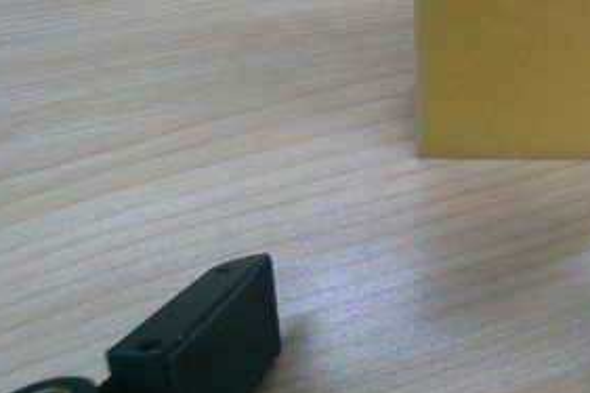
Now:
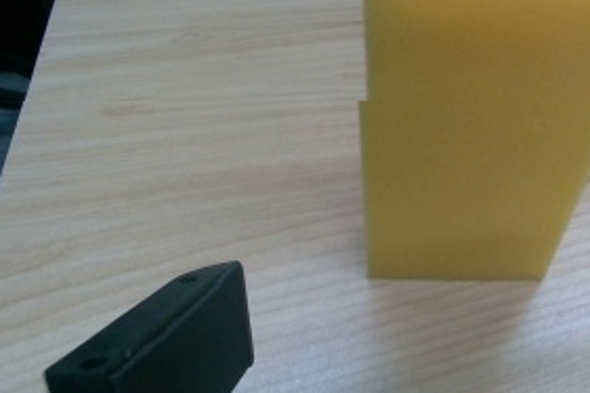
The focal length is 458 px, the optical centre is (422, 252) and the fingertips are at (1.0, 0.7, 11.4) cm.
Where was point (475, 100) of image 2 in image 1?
out of view
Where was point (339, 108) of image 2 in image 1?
out of view
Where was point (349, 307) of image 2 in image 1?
[394, 197]
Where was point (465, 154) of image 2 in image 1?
out of view
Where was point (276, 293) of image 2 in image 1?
[292, 179]
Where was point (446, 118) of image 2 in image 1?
out of view
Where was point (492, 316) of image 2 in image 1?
out of view
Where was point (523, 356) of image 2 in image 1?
out of view
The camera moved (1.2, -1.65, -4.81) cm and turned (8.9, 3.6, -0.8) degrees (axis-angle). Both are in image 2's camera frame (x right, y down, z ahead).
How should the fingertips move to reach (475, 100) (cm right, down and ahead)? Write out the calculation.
Match in image 1: out of view, so can't triangulate
Estimated depth ≈ 11.7 cm
Right of the camera = (x − centre x) × depth ÷ focal length = (475 − 422) × 11.7 ÷ 458 = 1.4 cm
Down from the camera = (y − centre y) × depth ÷ focal length = (100 − 252) × 11.7 ÷ 458 = -3.9 cm
From the fingertips = (right, down, depth) − fingertips = (1.4, -3.9, 11.7) − (1.0, 0.7, 11.4) = (0.4, -4.6, 0.3) cm
Between the fingers? no
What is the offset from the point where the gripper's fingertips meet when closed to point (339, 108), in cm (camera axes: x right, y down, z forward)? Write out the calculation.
Match in image 1: out of view, so can't triangulate
Estimated depth ≈ 23.9 cm
Right of the camera = (x − centre x) × depth ÷ focal length = (339 − 422) × 23.9 ÷ 458 = -4.3 cm
Down from the camera = (y − centre y) × depth ÷ focal length = (108 − 252) × 23.9 ÷ 458 = -7.5 cm
From the fingertips = (right, down, depth) − fingertips = (-4.3, -7.5, 23.9) − (1.0, 0.7, 11.4) = (-5.3, -8.2, 12.5) cm
Between the fingers? no
